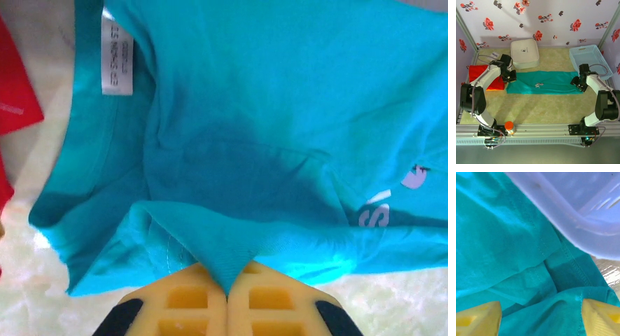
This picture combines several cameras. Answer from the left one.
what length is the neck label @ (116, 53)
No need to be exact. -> 4 centimeters.
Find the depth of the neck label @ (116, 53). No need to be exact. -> 15 centimeters.
